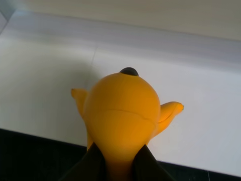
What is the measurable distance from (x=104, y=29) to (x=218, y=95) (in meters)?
0.187

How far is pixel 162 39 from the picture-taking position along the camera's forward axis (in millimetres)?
253

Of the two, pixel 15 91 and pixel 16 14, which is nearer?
pixel 15 91

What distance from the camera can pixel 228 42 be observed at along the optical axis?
255mm

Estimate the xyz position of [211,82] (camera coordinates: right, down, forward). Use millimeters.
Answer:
(122, -10, 225)

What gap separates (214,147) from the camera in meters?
0.189

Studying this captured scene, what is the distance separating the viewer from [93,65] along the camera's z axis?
22.8cm

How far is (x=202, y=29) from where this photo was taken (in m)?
0.250

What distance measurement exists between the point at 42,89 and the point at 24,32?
4.41 inches

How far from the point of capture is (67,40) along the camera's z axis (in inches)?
9.67

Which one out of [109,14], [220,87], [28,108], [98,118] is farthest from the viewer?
[109,14]

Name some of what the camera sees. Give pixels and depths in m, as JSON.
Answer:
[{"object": "orange toy animal", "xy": [121, 113], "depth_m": 0.076}]

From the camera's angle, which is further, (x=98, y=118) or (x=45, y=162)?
(x=45, y=162)

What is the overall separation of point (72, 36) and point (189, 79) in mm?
183

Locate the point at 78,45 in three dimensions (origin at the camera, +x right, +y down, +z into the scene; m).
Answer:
(-0.063, -0.068, 0.242)

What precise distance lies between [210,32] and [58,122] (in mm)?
253

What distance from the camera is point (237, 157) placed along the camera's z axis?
0.610 ft

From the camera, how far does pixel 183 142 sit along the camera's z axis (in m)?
0.190
